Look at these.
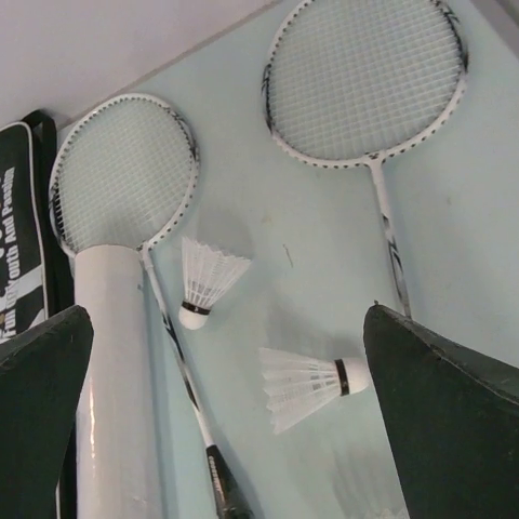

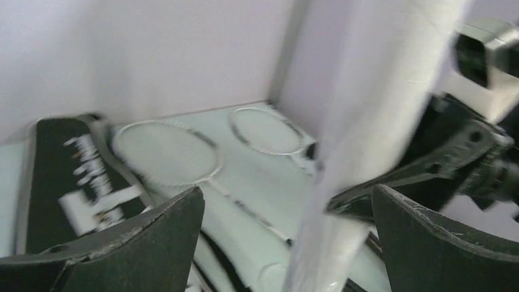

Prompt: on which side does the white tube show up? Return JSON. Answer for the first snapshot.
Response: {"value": "left"}

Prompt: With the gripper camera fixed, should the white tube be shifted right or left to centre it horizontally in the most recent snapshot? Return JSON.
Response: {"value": "left"}

